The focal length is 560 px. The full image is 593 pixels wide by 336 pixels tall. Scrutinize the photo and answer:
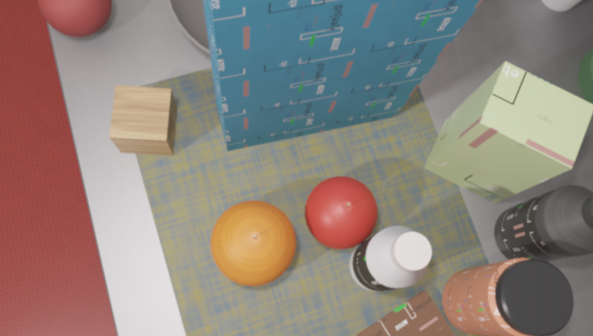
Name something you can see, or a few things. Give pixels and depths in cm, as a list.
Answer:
- cube (144,120): 53.2 cm
- box (510,135): 45.7 cm
- jar (509,299): 43.5 cm

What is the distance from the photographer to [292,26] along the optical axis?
14.06 inches

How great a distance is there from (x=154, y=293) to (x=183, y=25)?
0.881 ft

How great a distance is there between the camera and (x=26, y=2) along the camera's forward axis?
1525 millimetres

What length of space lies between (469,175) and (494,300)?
0.491 feet

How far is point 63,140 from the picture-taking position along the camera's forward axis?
4.721 feet

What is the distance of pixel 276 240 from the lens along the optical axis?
1.632 ft

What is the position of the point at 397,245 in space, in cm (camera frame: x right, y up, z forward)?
(7.9, -6.1, 44.2)

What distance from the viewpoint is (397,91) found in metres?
0.531

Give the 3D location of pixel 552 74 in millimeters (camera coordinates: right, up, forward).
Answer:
(293, 107, 643)

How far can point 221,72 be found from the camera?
39.6cm

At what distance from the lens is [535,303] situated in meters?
0.436

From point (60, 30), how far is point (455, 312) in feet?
1.560

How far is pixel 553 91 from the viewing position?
0.471 meters

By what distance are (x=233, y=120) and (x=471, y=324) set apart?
283 millimetres
